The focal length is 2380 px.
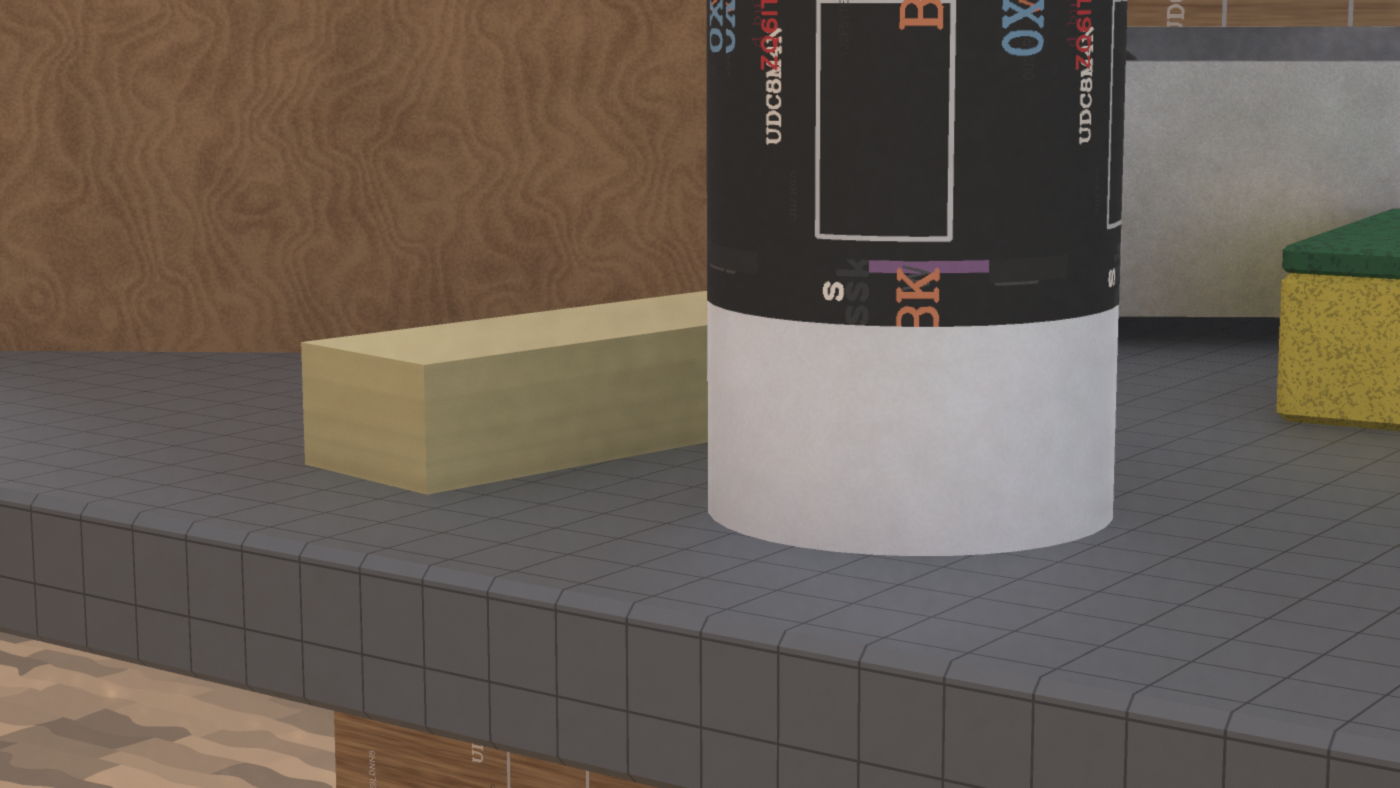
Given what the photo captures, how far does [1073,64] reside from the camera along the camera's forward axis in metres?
0.406

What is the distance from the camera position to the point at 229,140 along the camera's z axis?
2.068 feet

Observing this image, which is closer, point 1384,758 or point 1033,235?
point 1384,758

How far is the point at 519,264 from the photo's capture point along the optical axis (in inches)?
24.85

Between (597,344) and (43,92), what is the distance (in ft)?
0.725

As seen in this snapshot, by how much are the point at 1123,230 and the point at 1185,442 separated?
0.135 meters

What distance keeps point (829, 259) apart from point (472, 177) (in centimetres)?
23.9

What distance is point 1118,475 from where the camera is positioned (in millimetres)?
478

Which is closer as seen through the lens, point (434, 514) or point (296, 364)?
point (434, 514)

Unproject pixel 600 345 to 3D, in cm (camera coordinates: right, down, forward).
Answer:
(-2.0, -1.0, 48.9)

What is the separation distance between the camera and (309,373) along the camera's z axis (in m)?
0.486

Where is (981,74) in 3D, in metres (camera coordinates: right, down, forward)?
(0.047, -0.053, 0.398)

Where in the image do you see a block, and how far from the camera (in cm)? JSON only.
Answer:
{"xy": [508, 393], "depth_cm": 47.3}

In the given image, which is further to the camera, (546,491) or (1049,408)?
(546,491)

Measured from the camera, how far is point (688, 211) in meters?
0.626

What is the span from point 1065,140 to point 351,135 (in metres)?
0.271

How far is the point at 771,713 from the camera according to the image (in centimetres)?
36.6

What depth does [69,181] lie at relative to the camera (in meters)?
0.635
